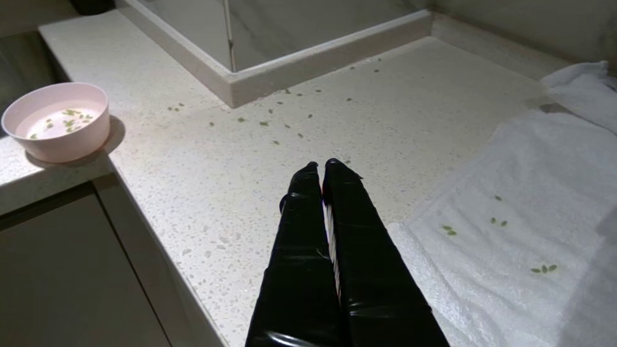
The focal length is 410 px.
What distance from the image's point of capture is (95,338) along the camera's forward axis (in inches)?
27.37

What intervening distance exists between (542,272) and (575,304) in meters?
0.035

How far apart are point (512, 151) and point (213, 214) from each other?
35.6cm

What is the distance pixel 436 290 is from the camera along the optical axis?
1.143ft

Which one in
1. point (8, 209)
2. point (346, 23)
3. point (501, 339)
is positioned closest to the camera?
point (501, 339)

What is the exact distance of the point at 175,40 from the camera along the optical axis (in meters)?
0.662

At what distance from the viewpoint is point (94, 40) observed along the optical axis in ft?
2.456

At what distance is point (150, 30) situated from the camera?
74.2 centimetres

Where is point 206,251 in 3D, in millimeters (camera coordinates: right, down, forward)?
(-99, 76, 391)

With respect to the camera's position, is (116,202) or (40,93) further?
(116,202)

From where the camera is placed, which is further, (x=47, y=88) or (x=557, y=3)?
(x=557, y=3)

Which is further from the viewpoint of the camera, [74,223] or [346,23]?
[346,23]

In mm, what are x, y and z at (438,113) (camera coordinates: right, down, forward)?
(176, -82, 572)

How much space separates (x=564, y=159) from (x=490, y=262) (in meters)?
0.190

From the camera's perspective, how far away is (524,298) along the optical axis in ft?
1.138

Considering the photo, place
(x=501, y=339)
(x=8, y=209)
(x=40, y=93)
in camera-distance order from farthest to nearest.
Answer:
(x=40, y=93), (x=8, y=209), (x=501, y=339)

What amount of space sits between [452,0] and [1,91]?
0.886 m

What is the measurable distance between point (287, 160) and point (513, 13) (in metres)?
0.442

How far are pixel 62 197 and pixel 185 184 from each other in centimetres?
19.3

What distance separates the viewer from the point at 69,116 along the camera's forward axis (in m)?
0.531

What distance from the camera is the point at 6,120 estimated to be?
0.474 meters

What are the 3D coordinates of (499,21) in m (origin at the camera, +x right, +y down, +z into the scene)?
(0.304, -0.242, 0.676)

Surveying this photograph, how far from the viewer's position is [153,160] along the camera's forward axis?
49.4 centimetres
